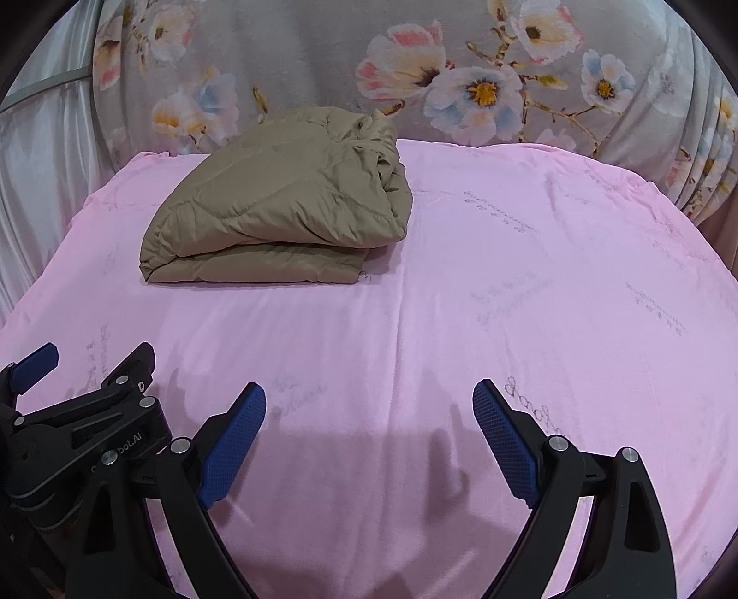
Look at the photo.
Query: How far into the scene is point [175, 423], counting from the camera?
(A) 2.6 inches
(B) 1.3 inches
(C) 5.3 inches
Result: (C)
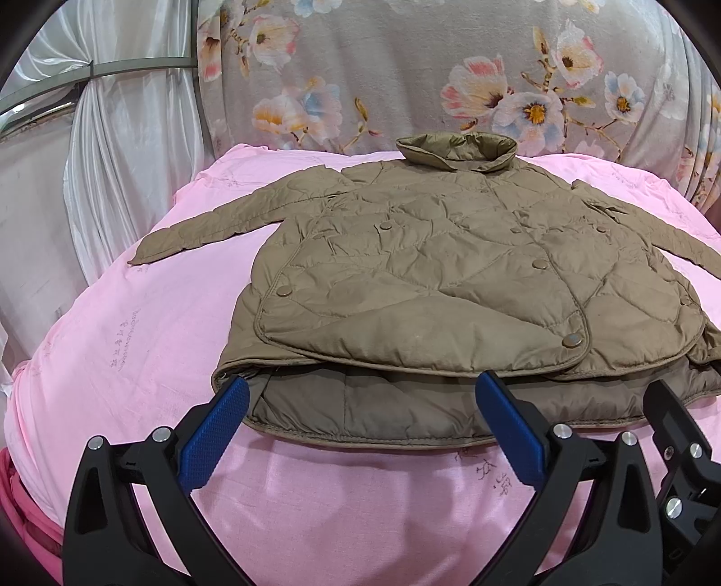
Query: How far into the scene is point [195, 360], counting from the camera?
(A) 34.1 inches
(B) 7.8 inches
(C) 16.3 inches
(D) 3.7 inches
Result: (B)
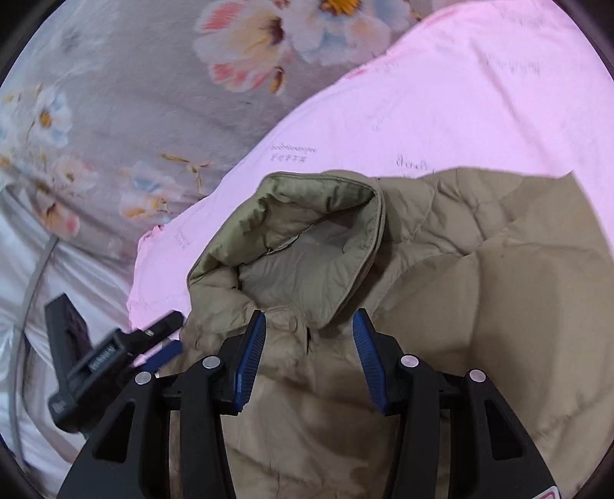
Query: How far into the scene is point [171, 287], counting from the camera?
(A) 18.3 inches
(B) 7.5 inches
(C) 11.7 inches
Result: (A)
